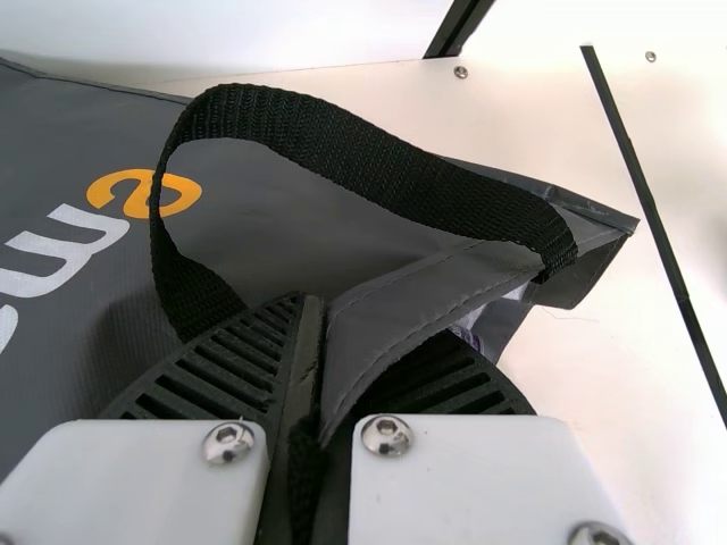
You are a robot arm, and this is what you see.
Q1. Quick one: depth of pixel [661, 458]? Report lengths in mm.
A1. 400 mm from the camera.

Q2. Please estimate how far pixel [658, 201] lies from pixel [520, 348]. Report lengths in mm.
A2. My estimate is 236 mm.

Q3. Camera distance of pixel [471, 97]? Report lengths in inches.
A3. 17.1 in, roughly.

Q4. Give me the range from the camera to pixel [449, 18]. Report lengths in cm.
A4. Pixel [449, 18] sits about 38.4 cm away.

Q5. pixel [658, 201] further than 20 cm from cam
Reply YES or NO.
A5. YES

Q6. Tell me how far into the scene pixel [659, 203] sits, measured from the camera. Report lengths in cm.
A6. Roughly 46.5 cm.

